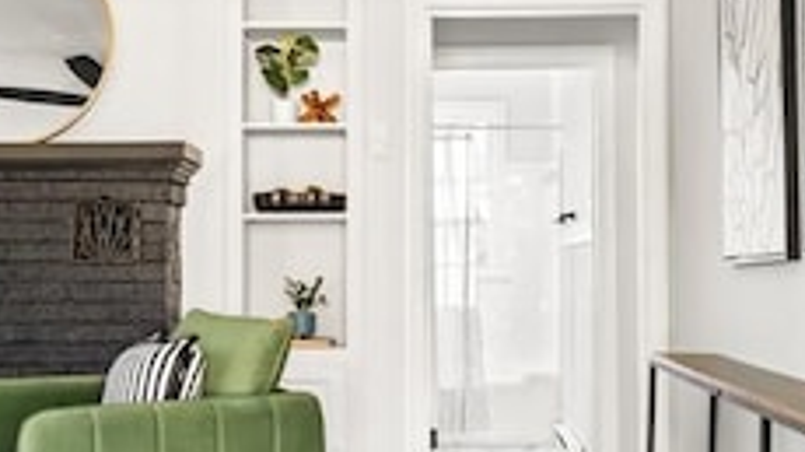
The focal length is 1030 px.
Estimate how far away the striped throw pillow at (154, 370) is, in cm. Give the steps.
Edge pixels: (104, 375), (205, 368)
True size ~ 26.0 cm
Apparent size = sqrt((205 - 104)**2 + (375 - 368)**2) = 101 px
Depth = focal length * true size / apparent size = 1030 * 26.0 / 101 = 265.1 cm
